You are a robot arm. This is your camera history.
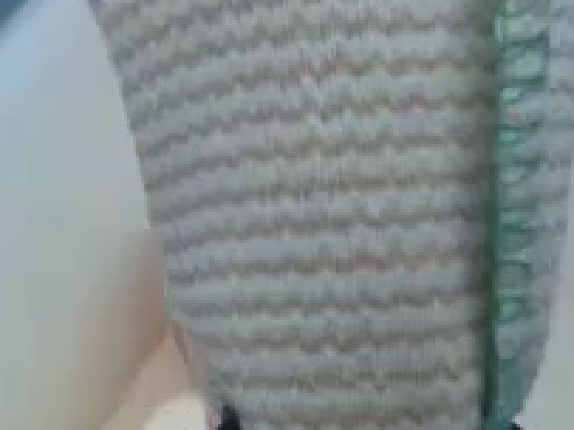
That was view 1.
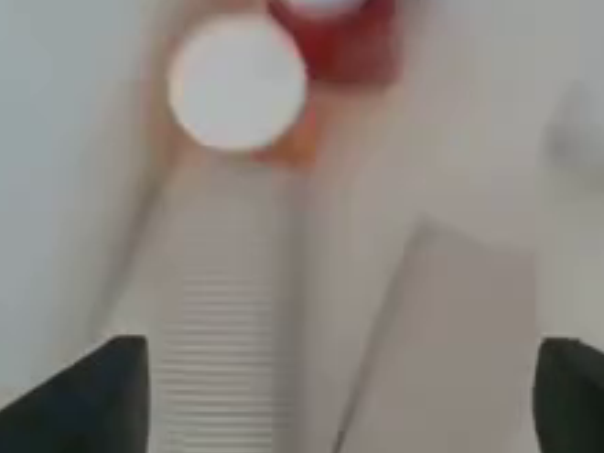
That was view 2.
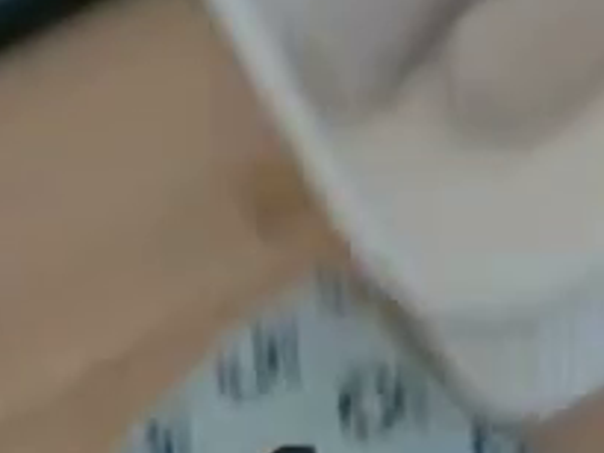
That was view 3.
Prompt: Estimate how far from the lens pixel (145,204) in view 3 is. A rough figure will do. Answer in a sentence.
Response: The camera is 0.43 m from pixel (145,204) in view 3.

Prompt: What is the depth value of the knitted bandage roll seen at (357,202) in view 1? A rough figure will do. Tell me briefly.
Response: 0.08 m.

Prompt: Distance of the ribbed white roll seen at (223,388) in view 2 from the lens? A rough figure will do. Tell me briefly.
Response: Roughly 0.31 m.

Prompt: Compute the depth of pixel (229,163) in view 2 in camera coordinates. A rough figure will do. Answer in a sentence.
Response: Pixel (229,163) in view 2 sits about 0.32 m away.

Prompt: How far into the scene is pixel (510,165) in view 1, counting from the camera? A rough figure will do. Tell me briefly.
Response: Roughly 0.08 m.

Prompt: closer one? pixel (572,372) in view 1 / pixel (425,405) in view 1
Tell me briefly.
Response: pixel (425,405) in view 1

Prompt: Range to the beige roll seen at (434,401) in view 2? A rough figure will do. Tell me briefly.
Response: Estimated at 0.33 m.

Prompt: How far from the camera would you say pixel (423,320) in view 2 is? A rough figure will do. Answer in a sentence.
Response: Pixel (423,320) in view 2 sits about 0.33 m away.

